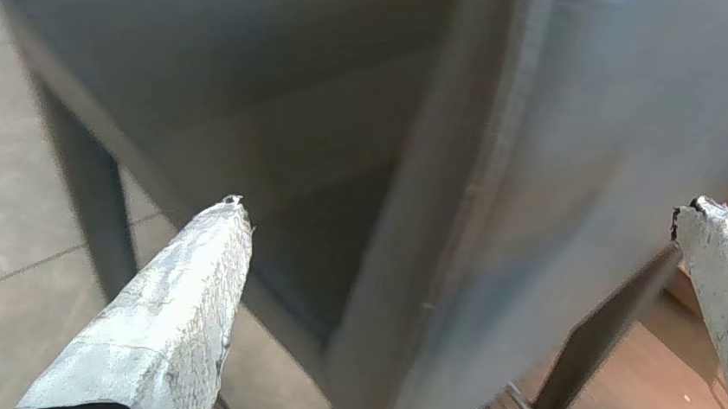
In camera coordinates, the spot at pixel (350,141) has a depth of 33.7 cm.
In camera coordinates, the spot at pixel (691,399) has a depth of 89.4 cm.
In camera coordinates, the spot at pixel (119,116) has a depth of 33.5 cm.
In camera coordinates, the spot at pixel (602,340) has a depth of 56.0 cm.
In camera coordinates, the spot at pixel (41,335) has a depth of 82.0 cm.
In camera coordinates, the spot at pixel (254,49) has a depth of 39.2 cm.
